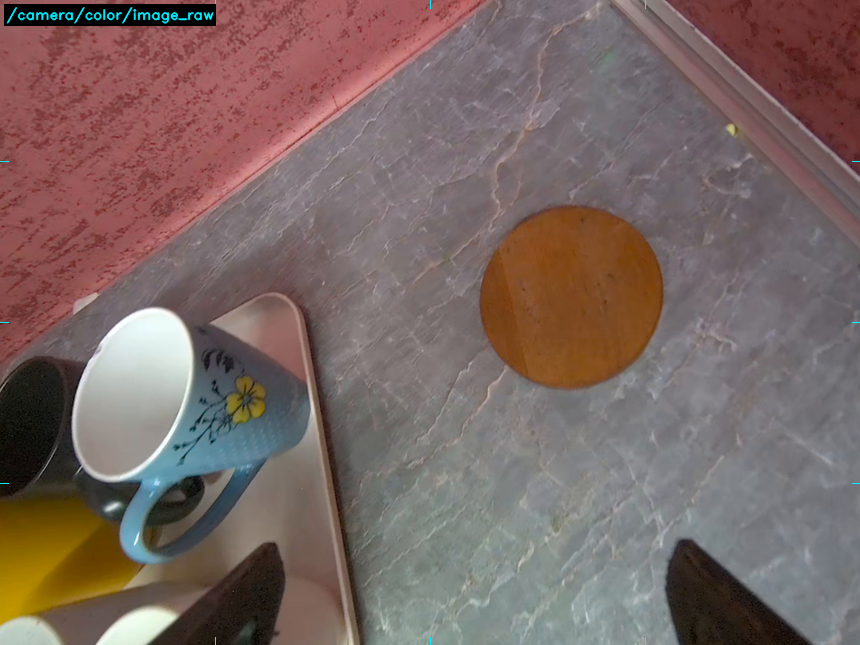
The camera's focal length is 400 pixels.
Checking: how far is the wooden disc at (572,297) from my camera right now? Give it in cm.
24.3cm

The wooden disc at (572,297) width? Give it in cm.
11.0cm

